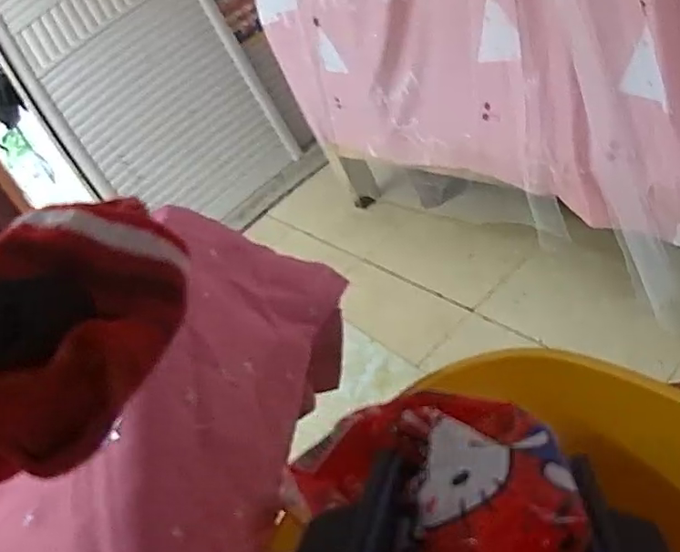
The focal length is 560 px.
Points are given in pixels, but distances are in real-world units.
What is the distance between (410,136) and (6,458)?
1338 mm

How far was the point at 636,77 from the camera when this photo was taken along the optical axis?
28.99 inches

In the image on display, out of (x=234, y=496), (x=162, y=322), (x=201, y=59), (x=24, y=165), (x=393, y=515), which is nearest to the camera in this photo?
(x=393, y=515)

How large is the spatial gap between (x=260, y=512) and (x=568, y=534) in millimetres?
177

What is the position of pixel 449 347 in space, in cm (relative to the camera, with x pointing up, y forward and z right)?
(-15.9, 122.9, 24.4)

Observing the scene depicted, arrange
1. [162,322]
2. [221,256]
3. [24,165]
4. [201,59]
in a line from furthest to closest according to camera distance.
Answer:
[24,165] > [201,59] > [221,256] > [162,322]

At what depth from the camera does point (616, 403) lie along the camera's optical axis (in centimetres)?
23.7

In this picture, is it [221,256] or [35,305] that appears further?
[221,256]

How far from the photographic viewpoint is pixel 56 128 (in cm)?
185.5

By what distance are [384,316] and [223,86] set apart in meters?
1.261

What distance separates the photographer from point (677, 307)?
0.908 metres

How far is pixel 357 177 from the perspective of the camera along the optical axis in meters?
1.885

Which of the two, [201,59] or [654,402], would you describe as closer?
[654,402]

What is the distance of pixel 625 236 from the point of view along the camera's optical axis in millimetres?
885

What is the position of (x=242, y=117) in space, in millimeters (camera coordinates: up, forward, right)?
(639, 2212, -419)

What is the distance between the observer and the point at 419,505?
0.309 ft

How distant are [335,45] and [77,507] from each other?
141.0 cm

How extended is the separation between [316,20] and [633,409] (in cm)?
141.7

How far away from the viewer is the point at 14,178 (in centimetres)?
231.6

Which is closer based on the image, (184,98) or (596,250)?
(596,250)

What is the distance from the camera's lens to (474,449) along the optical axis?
0.316 ft

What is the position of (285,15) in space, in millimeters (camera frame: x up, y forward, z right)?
(757, 1519, -194)

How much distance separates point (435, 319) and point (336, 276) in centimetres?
93.6
